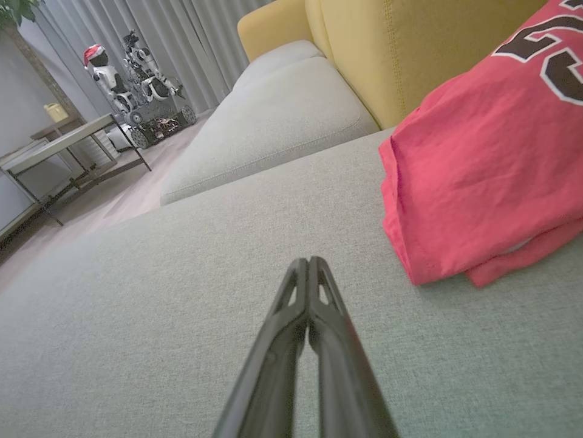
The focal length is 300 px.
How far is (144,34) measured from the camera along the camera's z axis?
3.36 meters

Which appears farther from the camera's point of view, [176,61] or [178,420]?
[176,61]

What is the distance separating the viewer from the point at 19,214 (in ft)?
7.21

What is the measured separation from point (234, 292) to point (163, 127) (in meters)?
3.44

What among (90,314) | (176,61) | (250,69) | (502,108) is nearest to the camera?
(502,108)

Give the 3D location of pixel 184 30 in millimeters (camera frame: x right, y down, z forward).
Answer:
(-1139, -2019, 3379)

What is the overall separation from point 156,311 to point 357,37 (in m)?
0.69

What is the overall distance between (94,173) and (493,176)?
343.3 cm

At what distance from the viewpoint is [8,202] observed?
215.4cm

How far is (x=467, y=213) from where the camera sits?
0.20 meters

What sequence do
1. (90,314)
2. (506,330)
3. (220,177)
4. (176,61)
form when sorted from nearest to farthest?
(506,330), (90,314), (220,177), (176,61)

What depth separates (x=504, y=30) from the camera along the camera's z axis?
1.594 ft

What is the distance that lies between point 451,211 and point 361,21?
560mm

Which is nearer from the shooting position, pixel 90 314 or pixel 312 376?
pixel 312 376

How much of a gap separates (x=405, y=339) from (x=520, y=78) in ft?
0.64

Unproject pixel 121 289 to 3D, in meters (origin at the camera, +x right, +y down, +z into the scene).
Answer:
(-0.198, 0.083, 0.349)

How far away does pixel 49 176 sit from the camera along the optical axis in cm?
247.6

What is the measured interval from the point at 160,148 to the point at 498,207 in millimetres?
3233

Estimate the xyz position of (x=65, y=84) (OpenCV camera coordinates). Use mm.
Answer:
(-2388, -1413, 3299)

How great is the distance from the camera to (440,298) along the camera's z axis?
194 millimetres

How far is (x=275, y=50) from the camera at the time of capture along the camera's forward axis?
2487 millimetres

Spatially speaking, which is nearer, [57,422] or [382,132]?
[57,422]

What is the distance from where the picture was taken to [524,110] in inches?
7.68
